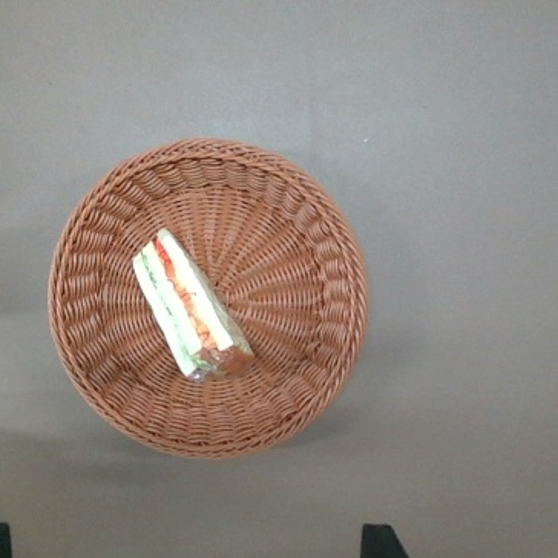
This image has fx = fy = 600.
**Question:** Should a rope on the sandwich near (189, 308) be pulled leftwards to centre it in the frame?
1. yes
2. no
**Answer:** 2

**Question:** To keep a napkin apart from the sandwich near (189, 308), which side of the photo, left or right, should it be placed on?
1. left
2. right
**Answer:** 2

